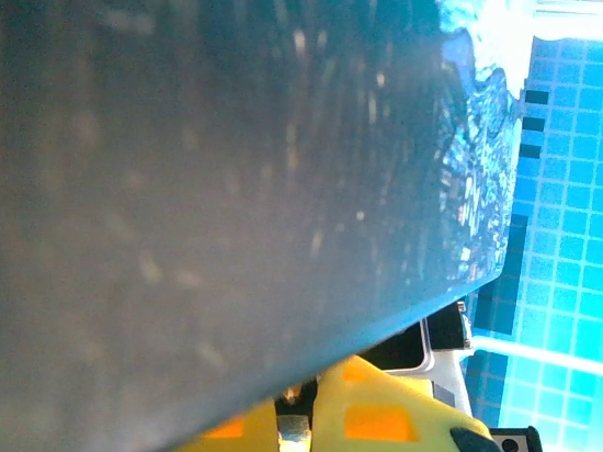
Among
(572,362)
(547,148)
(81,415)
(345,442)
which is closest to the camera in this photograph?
(81,415)

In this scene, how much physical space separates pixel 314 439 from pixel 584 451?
27.40 inches

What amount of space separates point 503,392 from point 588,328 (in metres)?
0.146

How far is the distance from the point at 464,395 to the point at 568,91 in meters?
0.629

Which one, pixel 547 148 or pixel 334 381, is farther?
pixel 547 148

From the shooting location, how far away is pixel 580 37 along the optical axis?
65.6 cm

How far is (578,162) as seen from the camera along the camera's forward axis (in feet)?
2.090

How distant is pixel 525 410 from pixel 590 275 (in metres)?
0.210

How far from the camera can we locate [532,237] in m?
0.632

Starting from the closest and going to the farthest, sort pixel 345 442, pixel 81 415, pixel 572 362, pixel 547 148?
pixel 81 415
pixel 345 442
pixel 572 362
pixel 547 148

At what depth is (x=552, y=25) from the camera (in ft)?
2.152

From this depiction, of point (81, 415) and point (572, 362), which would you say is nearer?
point (81, 415)

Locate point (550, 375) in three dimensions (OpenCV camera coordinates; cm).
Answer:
(34.6, 20.8, 60.0)

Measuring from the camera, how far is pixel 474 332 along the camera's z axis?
626 millimetres

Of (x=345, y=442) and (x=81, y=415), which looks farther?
(x=345, y=442)

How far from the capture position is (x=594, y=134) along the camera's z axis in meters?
0.639

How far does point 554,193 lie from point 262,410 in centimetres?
69.2

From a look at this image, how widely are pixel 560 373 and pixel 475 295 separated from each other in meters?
0.149

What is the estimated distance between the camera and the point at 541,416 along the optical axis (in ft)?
1.949

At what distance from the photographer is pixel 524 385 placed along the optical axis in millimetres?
604

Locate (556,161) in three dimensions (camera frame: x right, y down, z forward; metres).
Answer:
(0.381, -0.096, 0.643)

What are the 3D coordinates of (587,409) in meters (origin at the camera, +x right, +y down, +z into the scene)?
(0.386, 0.248, 0.585)

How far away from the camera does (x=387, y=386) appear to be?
0.244ft
